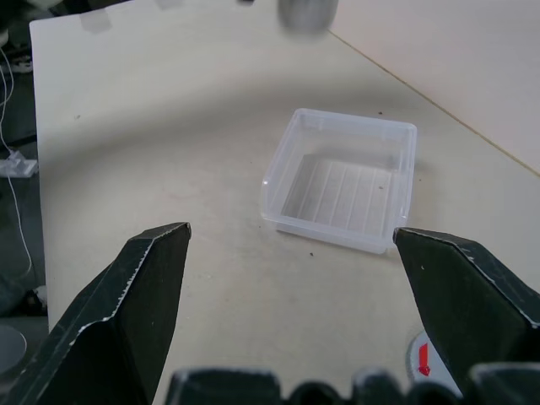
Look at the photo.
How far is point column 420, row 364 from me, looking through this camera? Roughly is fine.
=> Estimated at 20 centimetres.
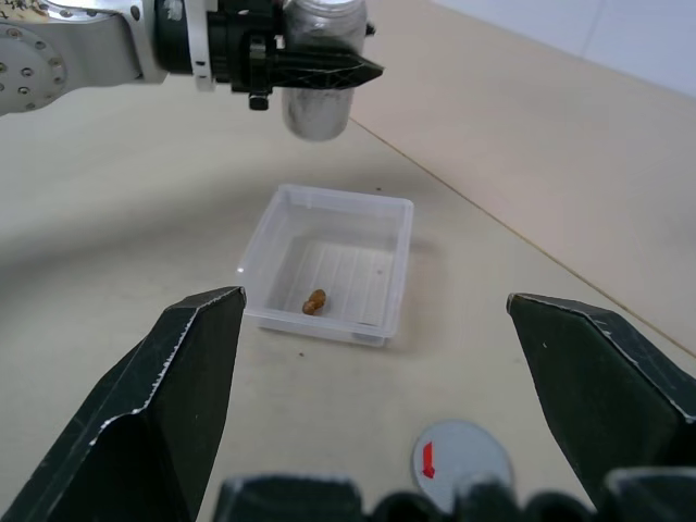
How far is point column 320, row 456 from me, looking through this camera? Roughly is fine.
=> Estimated at 22 centimetres.
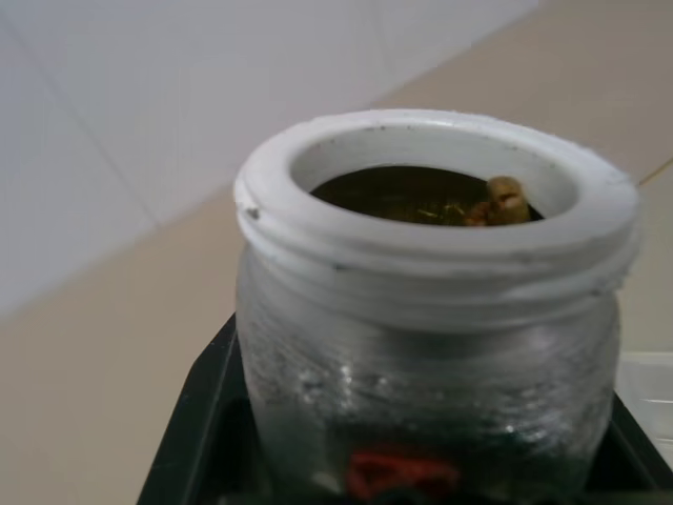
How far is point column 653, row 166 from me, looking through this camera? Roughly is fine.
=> Estimated at 30 centimetres.
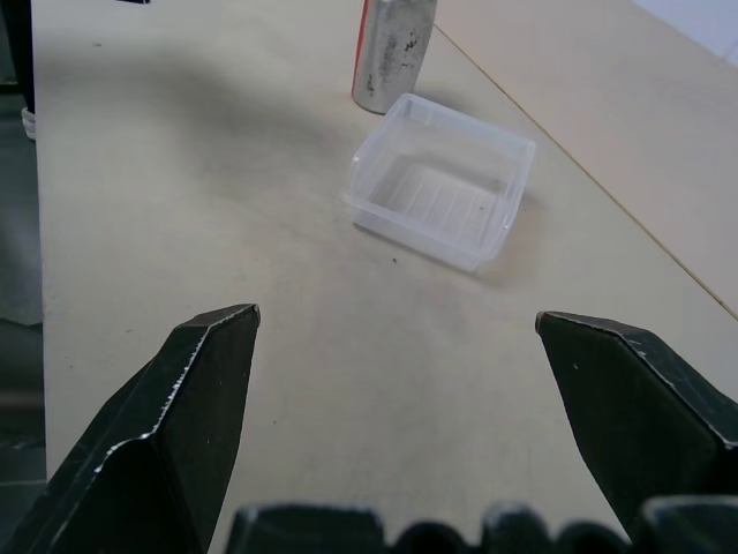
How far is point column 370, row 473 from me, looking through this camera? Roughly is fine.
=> Estimated at 20 centimetres.
